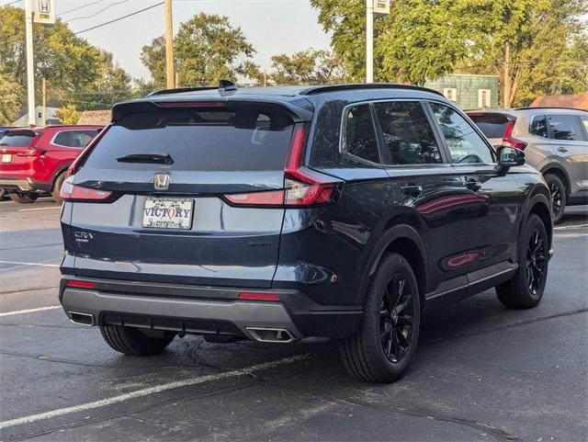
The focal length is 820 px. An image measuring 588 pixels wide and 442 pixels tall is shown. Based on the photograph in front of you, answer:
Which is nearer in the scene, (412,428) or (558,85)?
(412,428)

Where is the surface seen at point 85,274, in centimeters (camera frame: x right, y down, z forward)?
(-122, 31, 481)

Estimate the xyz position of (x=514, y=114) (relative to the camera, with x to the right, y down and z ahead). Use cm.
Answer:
(356, -172, 1320)

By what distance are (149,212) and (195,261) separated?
416 mm

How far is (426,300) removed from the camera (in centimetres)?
544

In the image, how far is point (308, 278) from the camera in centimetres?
437

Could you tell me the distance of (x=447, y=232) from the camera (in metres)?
5.63

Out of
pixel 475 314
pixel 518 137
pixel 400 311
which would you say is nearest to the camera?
pixel 400 311

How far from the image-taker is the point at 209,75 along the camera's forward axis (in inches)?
2847

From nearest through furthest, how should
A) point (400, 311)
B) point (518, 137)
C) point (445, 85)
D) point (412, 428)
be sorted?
point (412, 428), point (400, 311), point (518, 137), point (445, 85)

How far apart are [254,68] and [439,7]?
4497cm

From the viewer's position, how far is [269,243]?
434 centimetres

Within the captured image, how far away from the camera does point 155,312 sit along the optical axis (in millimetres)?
4543

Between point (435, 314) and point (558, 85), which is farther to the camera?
point (558, 85)

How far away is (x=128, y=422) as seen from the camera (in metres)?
4.38

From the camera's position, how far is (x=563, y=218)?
14594 mm

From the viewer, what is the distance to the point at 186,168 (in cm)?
460

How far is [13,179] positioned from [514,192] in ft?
48.2

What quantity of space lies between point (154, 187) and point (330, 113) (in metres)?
1.11

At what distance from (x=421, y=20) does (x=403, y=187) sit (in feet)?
84.3

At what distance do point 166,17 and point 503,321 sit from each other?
80.0 ft

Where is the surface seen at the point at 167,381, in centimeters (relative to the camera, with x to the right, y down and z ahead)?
(-79, 100, 512)

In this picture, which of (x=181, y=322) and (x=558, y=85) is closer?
(x=181, y=322)
